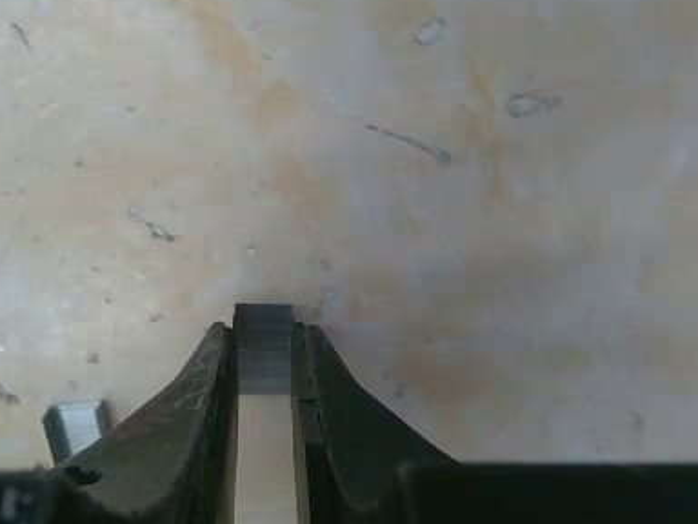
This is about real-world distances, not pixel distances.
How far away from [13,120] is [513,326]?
0.115m

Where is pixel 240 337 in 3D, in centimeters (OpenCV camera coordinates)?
(-2.3, 1.6, 15.3)

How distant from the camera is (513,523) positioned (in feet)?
0.110

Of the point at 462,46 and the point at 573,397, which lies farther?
the point at 573,397

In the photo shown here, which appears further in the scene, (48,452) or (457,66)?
(48,452)

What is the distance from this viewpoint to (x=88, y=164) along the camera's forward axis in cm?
14.3

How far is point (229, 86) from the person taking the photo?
0.459 feet

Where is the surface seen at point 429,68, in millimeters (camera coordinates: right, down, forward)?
(16, -38, 142)

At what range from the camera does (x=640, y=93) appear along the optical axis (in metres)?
0.146

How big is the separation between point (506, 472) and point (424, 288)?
0.398ft

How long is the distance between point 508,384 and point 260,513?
2.60 inches

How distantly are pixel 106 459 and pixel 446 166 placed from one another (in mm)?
94

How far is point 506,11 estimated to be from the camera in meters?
0.139

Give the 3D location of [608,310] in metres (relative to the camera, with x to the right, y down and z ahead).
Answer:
(0.056, 0.010, 0.161)

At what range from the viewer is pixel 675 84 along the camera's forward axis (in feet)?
0.480

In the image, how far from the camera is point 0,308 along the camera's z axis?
0.496 ft

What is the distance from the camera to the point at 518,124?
0.147 m

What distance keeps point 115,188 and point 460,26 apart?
77mm

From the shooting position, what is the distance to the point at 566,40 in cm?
14.2

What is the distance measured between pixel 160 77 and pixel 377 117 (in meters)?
0.044

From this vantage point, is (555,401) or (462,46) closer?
(462,46)
